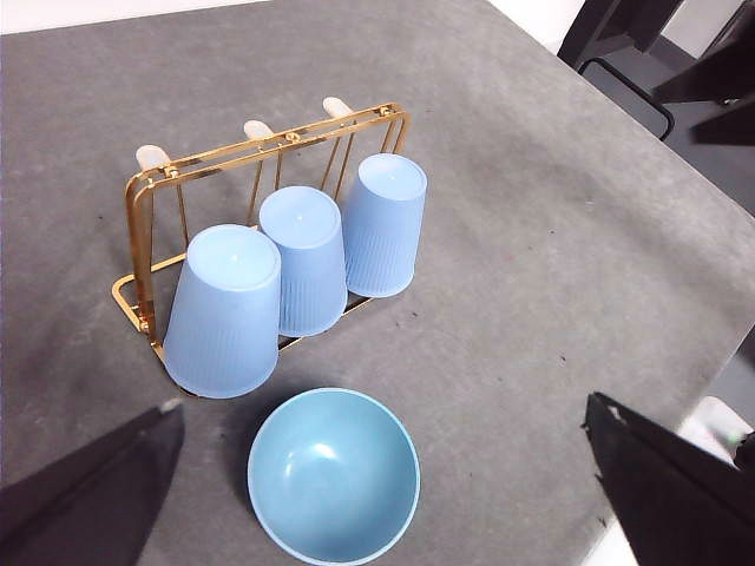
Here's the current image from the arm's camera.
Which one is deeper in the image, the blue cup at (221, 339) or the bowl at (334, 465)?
bowl
